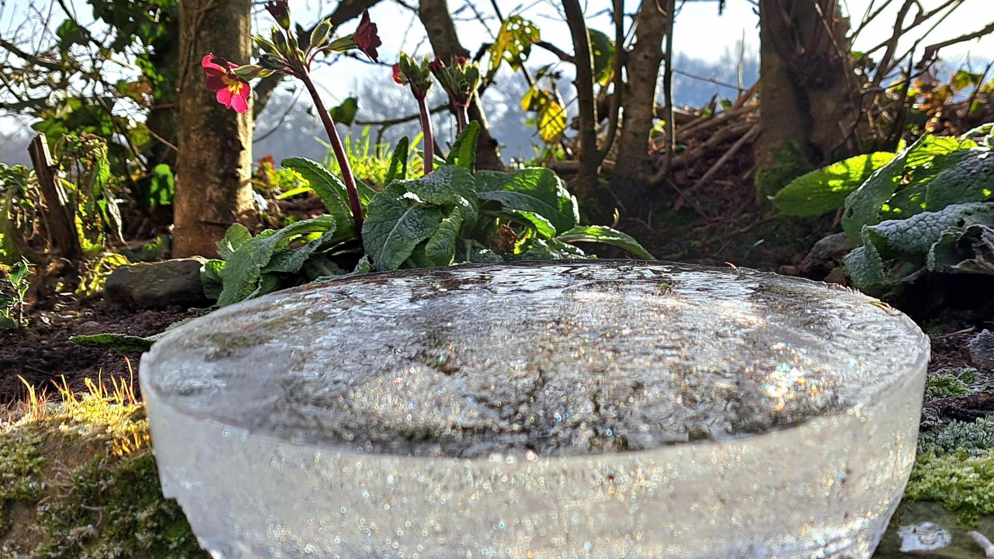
The bowl-shaped ice block is at a depth of 29.8 cm.
The distance from the camera to the surface at <567, 545> comes out to 30.2 cm.
For the surface at <394, 542> versus the surface at <941, 488>, the deeper object is the surface at <941, 488>.
